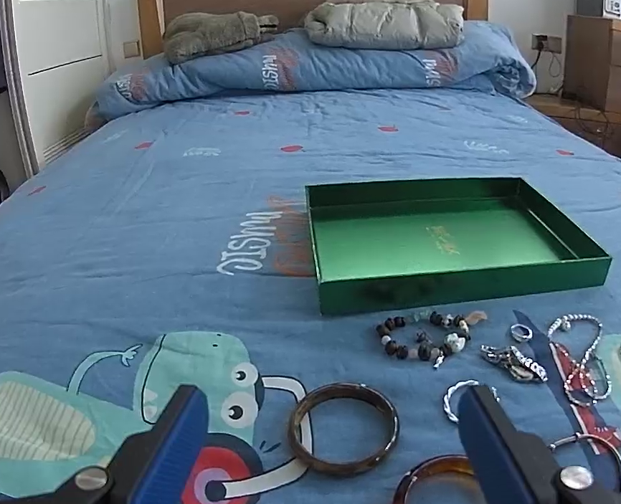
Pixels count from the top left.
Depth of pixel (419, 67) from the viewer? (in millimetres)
1370 millimetres
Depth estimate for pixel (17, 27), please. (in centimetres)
114.4 centimetres
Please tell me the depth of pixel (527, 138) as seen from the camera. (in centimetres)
89.3 centimetres
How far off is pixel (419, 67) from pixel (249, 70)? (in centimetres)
57.1 centimetres
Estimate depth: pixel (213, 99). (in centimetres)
144.4 centimetres
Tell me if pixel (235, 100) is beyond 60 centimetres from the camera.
yes
